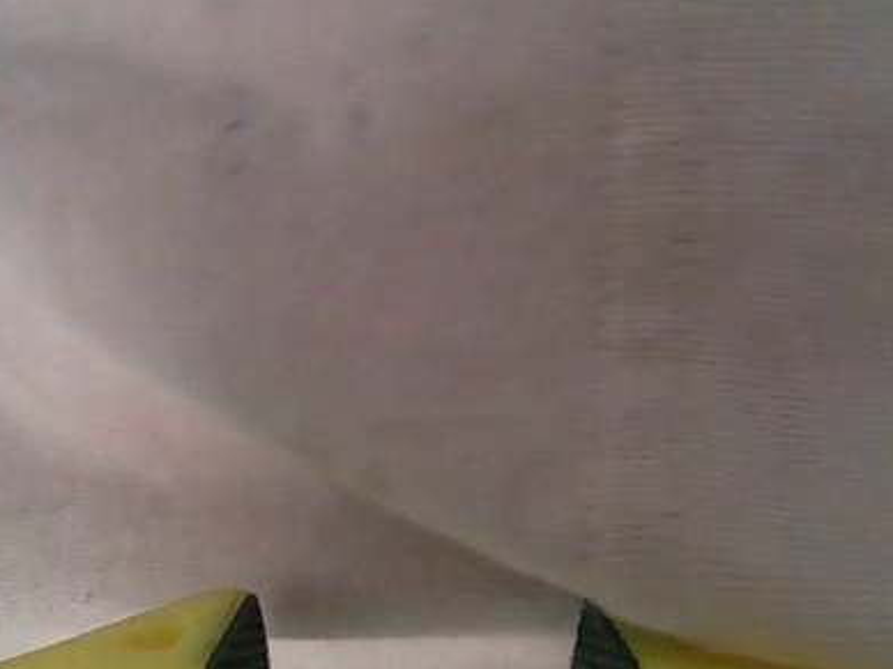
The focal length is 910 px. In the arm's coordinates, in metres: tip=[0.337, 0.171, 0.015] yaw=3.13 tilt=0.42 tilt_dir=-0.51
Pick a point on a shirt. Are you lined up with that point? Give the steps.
Shirt: pixel (652, 311)
Where the gripper would land: (444, 609)
Gap right in the image ~ 0.020 m
Gap up in the image ~ 0.035 m
Image right, in the arm's axes = (cos(yaw), sin(yaw)) = (cos(3.13), sin(3.13)) = (-1.000, 0.012)
Image up, in the arm's axes = (-sin(yaw), cos(yaw)) = (-0.012, -1.000)
Move = gap right * image right + gap up * image up = 0.020 * (-1.000, 0.012) + 0.035 * (-0.012, -1.000) = (-0.020, -0.035) m
Target = tip + move = (0.337, 0.171) + (-0.020, -0.035) = (0.317, 0.136) m
Distance to move = sqrt((-0.020)**2 + (-0.035)**2) = 0.040 m
Lined up (within 0.02 m)? 0.040 >= 0.02, so no
